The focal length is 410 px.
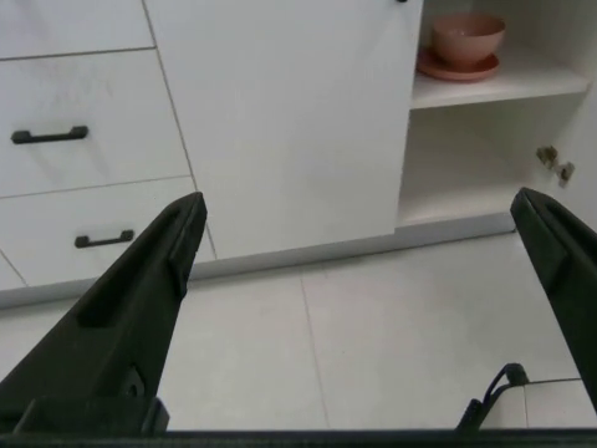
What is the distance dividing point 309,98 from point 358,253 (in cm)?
43.9

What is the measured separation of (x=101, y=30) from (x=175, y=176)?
242 millimetres

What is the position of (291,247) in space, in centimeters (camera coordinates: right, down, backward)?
(-1.3, 4.9, -85.9)

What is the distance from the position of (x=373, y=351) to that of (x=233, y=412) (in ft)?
0.937

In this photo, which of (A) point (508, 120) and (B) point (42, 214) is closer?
(B) point (42, 214)

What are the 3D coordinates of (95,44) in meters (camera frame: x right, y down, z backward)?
(-0.279, -0.247, -0.586)

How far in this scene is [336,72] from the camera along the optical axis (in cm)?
64.0

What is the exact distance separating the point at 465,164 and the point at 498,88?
0.298 meters

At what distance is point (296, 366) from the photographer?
0.783 metres

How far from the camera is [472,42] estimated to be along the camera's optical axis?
2.424ft

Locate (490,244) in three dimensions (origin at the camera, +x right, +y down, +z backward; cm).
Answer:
(48.3, 5.2, -98.2)

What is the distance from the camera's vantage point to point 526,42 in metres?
0.884

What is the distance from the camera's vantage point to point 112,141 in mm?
677

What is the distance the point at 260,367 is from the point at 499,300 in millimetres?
533

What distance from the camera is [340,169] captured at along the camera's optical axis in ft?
2.479

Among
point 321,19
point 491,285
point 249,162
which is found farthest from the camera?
point 491,285

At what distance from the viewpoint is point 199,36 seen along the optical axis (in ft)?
1.934

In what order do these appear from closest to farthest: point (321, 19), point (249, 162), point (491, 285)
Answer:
1. point (321, 19)
2. point (249, 162)
3. point (491, 285)

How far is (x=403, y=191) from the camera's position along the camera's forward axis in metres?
0.958

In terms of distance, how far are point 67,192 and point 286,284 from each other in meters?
0.463

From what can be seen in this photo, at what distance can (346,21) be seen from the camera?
0.594 m

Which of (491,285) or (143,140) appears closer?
(143,140)

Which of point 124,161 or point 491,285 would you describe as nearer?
point 124,161
